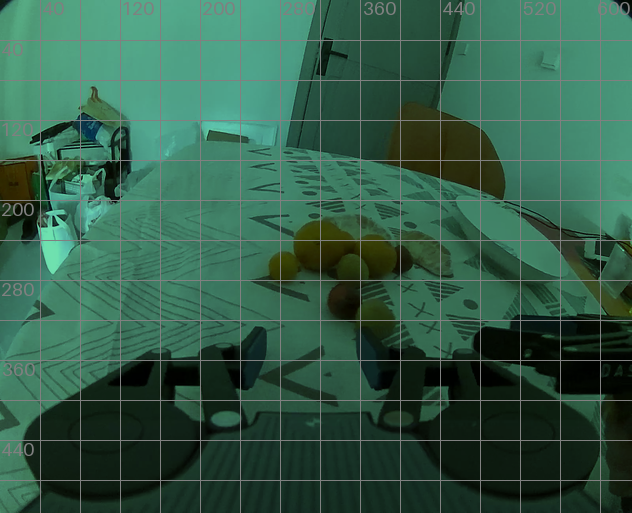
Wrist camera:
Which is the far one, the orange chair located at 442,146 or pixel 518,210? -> The orange chair located at 442,146.
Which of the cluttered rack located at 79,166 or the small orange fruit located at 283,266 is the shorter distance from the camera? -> The small orange fruit.
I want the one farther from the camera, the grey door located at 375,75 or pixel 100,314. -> The grey door located at 375,75.
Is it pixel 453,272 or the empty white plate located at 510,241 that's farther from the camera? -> The empty white plate located at 510,241.
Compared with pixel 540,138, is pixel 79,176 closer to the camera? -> No.
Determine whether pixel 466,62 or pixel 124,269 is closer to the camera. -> Pixel 124,269.
